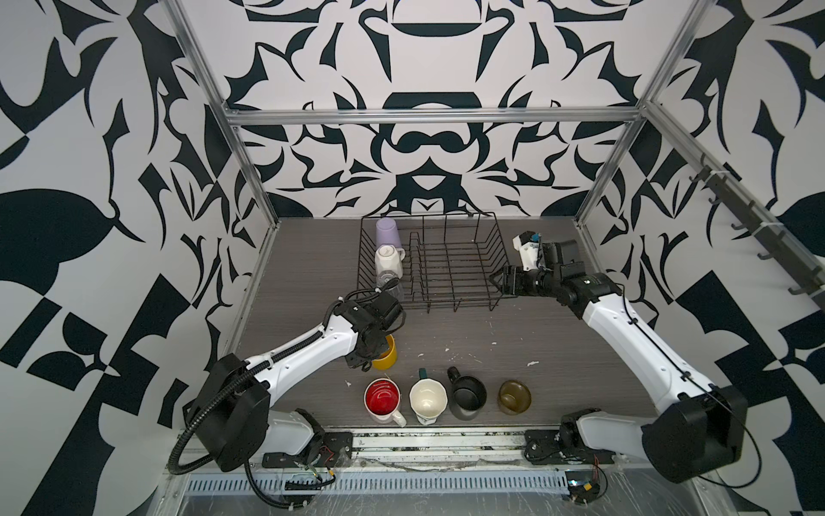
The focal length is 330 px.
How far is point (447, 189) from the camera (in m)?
1.187
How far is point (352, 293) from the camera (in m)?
0.768
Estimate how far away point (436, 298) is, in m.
0.993
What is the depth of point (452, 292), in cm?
100.7
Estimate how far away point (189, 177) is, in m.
0.833
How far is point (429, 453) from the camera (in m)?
0.749
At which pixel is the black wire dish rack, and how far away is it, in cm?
(450, 261), 108.0 cm
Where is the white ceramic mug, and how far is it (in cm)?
(386, 256), 95.1 cm
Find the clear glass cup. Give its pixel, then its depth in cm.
(383, 277), 93.9 cm
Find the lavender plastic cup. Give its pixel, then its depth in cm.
(387, 228), 99.5 cm
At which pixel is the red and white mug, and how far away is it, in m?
(381, 395), 0.815 m
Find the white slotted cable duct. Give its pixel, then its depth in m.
(193, 486), 0.710 m
